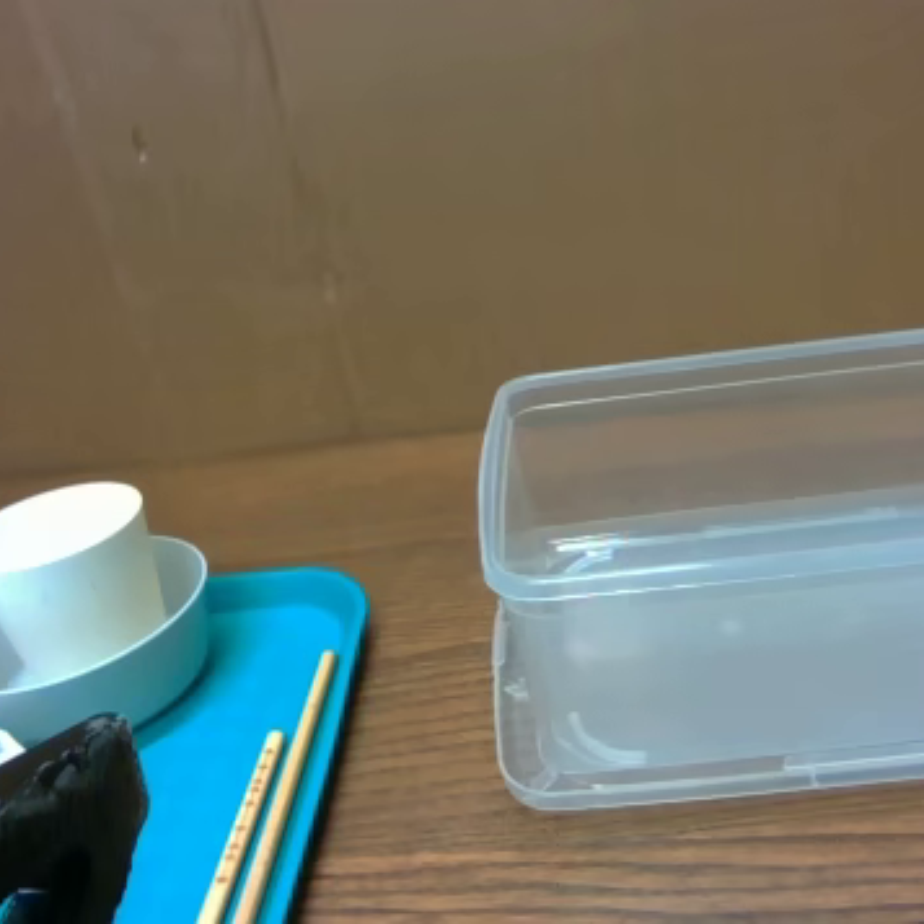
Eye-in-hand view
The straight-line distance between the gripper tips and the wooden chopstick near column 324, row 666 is 31.8 cm.
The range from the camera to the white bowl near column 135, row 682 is 35.8 cm.
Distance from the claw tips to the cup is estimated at 31.3 cm.
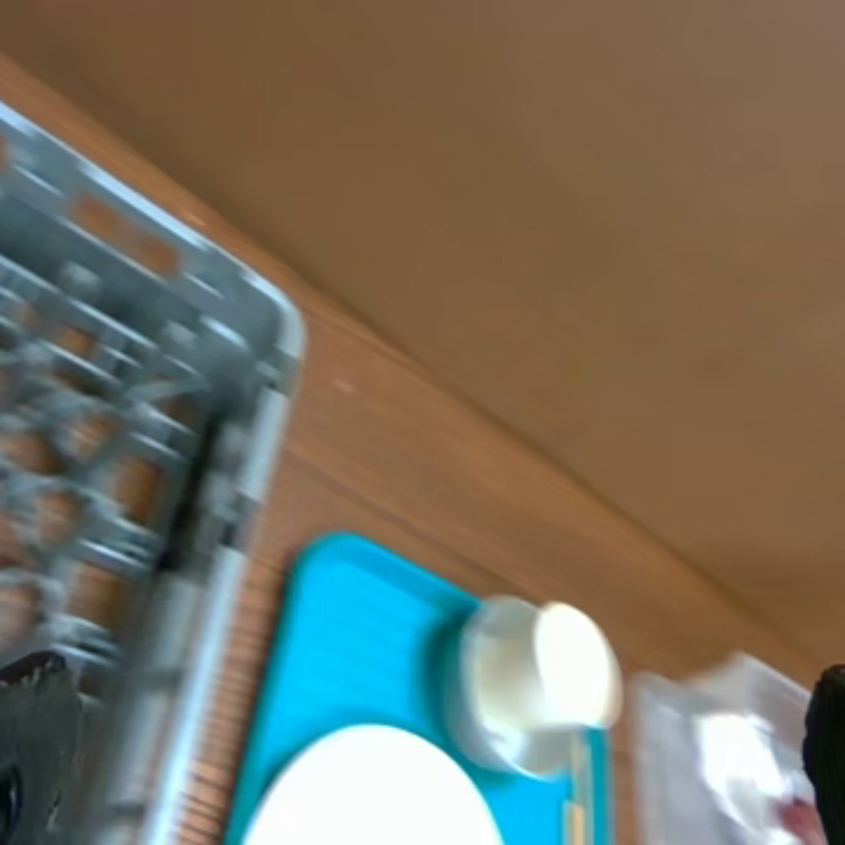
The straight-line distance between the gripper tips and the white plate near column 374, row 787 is 39.3 cm.
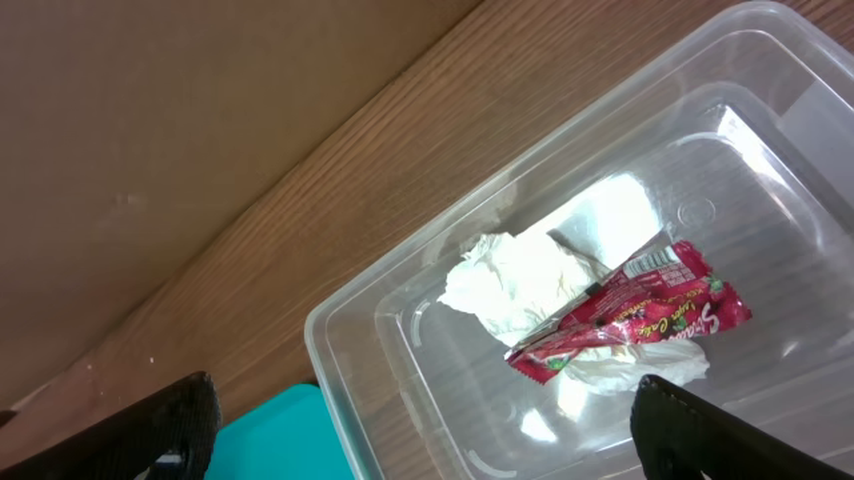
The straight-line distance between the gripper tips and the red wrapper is 20.6 cm.
